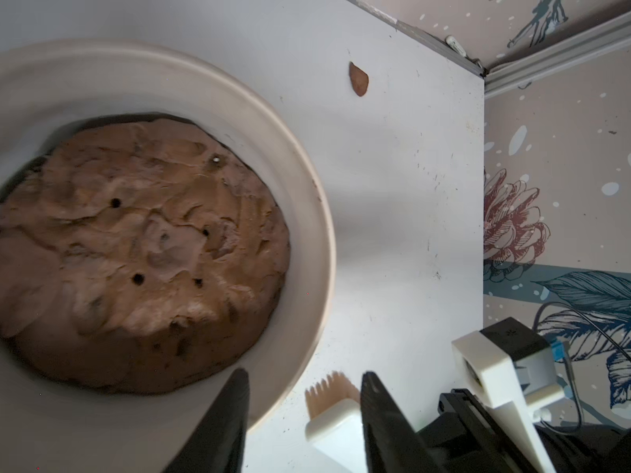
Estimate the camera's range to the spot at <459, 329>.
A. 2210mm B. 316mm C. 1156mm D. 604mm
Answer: D.
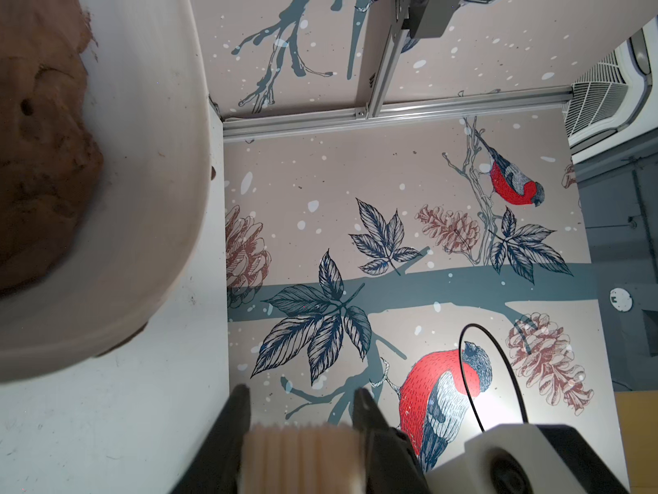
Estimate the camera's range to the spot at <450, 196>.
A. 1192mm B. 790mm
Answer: B.
